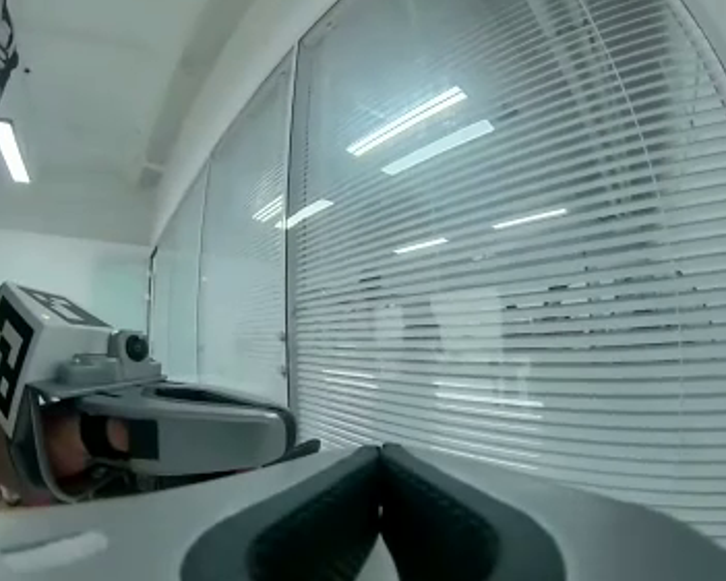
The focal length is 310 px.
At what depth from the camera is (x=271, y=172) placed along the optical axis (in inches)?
46.33

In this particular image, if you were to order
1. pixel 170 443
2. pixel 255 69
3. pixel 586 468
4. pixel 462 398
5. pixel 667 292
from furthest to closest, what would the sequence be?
pixel 255 69, pixel 462 398, pixel 586 468, pixel 667 292, pixel 170 443

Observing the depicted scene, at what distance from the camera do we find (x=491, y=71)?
539 mm

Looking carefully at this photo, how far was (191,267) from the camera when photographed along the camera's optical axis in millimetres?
2101

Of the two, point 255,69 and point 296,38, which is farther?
point 255,69

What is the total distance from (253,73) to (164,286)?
8.118 ft

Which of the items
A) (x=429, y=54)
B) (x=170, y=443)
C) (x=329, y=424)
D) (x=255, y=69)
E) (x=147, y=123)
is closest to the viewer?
(x=170, y=443)

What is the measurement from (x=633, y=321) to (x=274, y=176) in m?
1.190

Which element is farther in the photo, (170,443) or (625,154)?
(625,154)

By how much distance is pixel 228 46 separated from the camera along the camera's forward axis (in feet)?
7.020

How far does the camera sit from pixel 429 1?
662 mm

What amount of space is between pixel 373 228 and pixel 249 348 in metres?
0.761

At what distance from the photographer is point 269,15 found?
1501 mm

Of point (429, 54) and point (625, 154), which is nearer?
point (625, 154)

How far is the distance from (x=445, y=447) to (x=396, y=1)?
123.1 cm

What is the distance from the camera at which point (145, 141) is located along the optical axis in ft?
10.584

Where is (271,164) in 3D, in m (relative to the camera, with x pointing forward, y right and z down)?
(1.183, -0.368, -0.505)

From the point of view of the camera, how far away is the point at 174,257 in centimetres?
268.3

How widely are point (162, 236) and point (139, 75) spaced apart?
6.321 ft

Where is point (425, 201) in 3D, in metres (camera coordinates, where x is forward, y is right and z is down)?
(0.648, 0.133, -0.192)

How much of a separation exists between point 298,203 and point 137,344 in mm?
909

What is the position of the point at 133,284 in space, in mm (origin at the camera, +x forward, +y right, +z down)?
(3983, -3321, -86)

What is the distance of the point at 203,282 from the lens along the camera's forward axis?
70.87 inches
